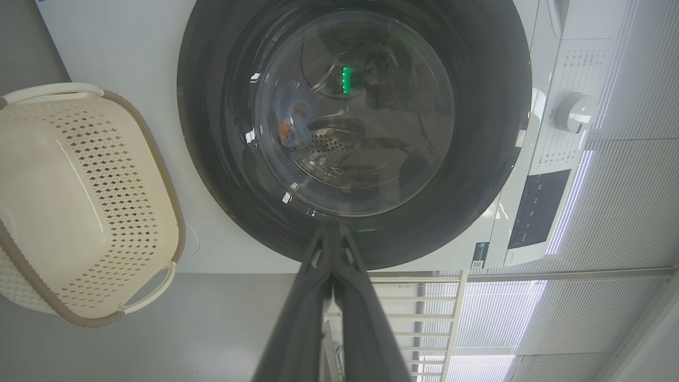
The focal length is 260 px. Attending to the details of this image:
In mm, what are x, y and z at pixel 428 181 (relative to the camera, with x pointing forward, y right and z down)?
(410, 137, -39)

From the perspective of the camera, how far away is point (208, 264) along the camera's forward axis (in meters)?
0.56

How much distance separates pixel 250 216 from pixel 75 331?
1.133 ft

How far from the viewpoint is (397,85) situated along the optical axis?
1.186ft

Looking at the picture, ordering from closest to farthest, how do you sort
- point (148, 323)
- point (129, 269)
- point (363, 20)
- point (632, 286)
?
point (363, 20) < point (129, 269) < point (148, 323) < point (632, 286)

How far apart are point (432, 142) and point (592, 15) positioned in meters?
0.25

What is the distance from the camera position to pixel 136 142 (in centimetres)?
41.1

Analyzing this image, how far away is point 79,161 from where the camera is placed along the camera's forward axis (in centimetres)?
41.6

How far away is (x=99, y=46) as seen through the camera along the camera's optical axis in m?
0.36

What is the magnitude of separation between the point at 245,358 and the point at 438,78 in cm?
109.4

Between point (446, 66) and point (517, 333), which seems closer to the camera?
point (446, 66)

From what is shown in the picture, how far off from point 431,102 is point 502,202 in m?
0.22

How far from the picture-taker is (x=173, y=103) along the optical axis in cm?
39.4

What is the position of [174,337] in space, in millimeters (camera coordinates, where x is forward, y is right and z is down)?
(621, -415, 325)

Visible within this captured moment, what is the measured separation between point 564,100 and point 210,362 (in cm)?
102.5

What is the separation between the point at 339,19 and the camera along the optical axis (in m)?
0.33

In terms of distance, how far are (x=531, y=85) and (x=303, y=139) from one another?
0.32 m

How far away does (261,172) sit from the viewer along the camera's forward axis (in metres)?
0.42

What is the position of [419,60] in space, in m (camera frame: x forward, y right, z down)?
(0.343, 0.103, -0.195)

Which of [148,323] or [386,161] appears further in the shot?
[148,323]

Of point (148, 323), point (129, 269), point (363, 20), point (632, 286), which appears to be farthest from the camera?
point (632, 286)

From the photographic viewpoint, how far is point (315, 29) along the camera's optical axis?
1.106ft
